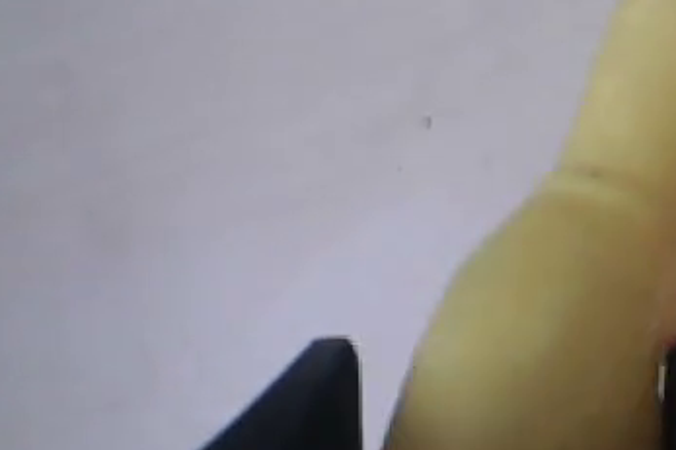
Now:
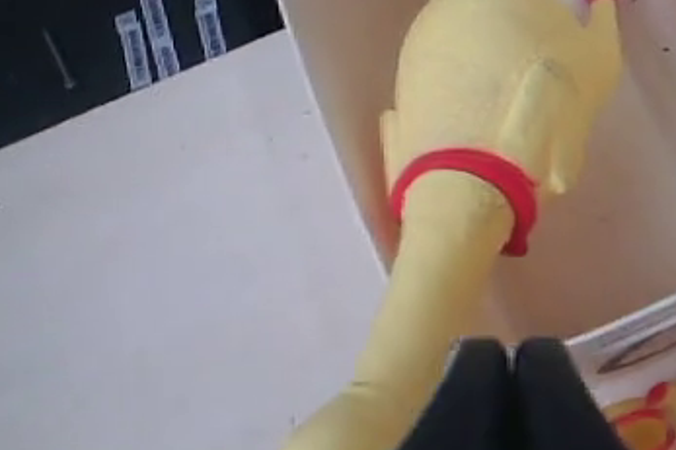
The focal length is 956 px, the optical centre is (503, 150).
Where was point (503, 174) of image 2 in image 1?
out of view
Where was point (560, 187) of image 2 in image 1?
out of view
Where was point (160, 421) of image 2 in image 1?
[241, 100]
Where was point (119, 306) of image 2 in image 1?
out of view
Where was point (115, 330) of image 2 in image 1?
out of view
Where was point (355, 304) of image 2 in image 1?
out of view
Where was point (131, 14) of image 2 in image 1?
out of view
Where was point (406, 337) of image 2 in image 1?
out of view
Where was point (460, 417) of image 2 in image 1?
on the gripper
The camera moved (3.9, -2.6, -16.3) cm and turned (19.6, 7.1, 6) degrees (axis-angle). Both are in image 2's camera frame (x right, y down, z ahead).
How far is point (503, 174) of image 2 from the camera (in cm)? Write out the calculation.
Match in image 1: out of view, so can't triangulate
Estimated depth: about 32.8 cm
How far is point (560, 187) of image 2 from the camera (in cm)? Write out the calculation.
Match in image 1: out of view, so can't triangulate
Estimated depth: about 34.1 cm
